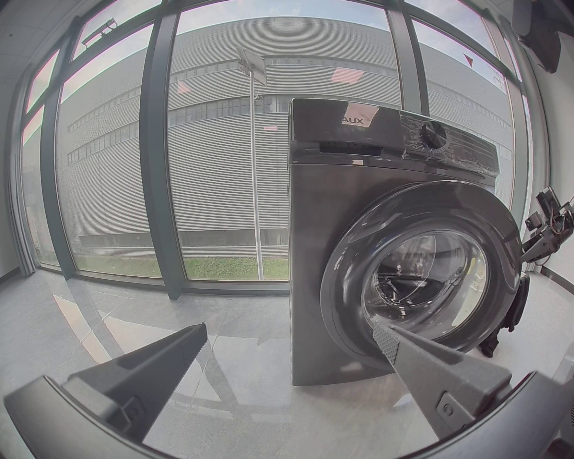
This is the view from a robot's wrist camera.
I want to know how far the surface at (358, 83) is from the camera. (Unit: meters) 0.782
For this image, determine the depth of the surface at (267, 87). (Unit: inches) 31.2
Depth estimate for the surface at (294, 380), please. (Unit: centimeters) 47.9
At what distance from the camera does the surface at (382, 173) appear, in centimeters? 30.2
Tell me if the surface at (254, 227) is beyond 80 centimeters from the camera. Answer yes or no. yes
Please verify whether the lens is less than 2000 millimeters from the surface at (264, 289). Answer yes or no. yes
